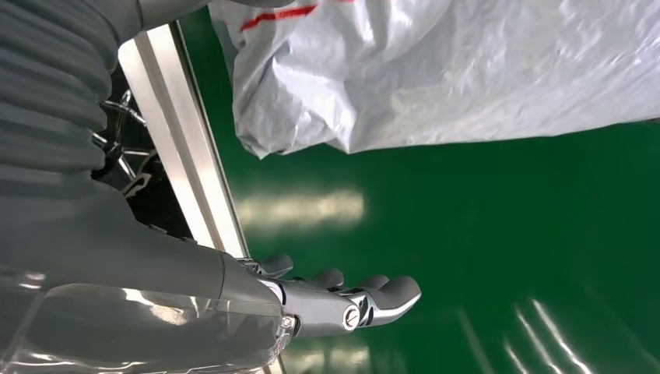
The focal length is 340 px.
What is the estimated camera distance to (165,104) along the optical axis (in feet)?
0.716

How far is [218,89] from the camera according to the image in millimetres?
225

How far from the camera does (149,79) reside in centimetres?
20.8

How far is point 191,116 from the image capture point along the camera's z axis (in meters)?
0.224
